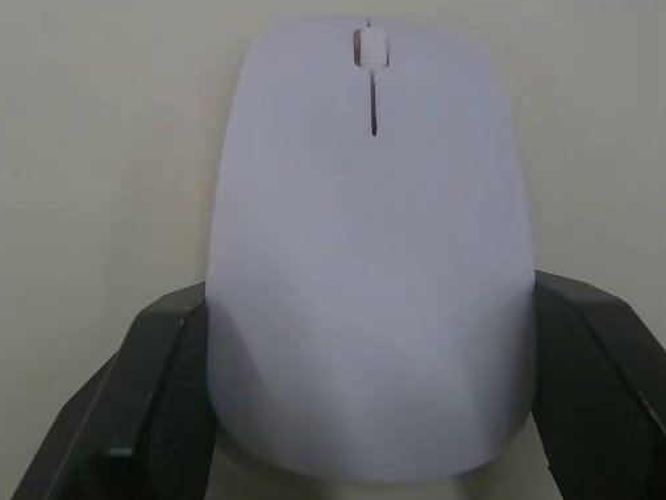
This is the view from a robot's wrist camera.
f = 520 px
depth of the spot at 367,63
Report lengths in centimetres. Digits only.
10.7

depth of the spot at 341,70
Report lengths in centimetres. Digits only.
10.6

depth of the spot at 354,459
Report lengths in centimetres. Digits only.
7.8

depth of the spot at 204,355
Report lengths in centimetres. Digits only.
8.1

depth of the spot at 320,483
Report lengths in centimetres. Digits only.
8.7

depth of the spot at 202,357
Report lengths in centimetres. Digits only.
8.0

